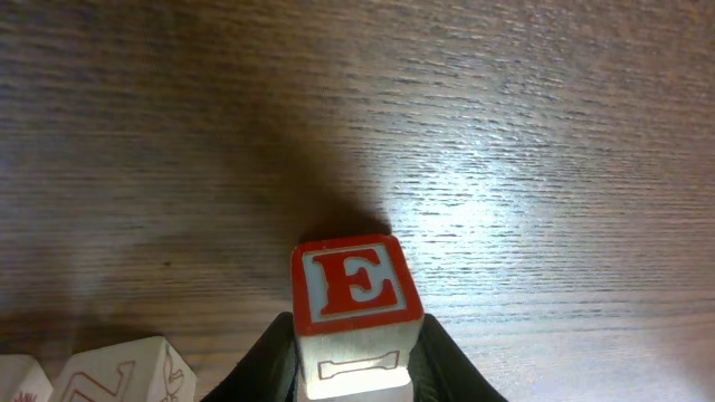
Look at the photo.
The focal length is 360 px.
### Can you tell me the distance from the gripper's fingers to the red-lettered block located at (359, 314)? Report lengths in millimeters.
17 mm

